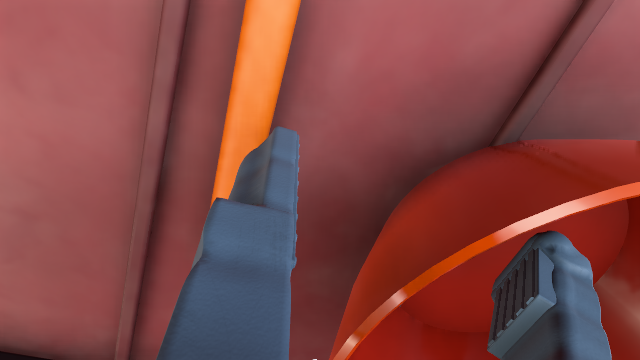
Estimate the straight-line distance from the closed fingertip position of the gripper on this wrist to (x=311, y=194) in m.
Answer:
0.060

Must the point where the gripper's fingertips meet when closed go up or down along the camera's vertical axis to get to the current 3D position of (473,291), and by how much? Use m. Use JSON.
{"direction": "down", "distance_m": 0.074}

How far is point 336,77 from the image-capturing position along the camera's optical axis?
17.5cm

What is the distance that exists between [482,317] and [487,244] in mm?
181

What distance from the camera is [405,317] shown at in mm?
249

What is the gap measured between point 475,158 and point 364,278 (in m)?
0.075

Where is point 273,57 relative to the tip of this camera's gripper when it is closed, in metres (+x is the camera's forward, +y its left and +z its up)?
(0.001, 0.006, 0.043)

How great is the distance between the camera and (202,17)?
160mm

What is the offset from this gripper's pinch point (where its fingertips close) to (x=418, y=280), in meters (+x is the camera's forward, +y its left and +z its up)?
(-0.040, -0.040, -0.033)

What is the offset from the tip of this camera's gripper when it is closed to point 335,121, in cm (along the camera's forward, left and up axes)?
(3.7, -1.9, 2.4)

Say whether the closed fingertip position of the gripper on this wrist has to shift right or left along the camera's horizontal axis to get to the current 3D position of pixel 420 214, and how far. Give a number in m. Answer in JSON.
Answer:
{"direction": "right", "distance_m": 0.050}

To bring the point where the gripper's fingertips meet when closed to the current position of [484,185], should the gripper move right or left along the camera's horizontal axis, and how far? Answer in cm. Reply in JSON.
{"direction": "right", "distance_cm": 6.9}

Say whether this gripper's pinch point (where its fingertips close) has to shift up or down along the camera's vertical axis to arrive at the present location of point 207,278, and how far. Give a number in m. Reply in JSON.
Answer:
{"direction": "down", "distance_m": 0.022}

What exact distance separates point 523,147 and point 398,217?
59mm

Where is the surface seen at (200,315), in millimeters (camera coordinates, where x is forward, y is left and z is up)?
(64, 20, -22)

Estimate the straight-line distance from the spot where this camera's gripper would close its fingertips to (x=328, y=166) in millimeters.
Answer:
53

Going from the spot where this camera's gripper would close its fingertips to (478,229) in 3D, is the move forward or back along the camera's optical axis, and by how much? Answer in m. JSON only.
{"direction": "back", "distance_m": 0.041}

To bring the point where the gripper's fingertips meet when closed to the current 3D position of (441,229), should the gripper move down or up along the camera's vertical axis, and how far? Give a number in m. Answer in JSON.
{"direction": "down", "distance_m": 0.020}

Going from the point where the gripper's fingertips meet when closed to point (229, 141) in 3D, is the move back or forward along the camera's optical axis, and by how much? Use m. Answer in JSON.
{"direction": "forward", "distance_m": 0.020}

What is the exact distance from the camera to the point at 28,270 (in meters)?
0.232
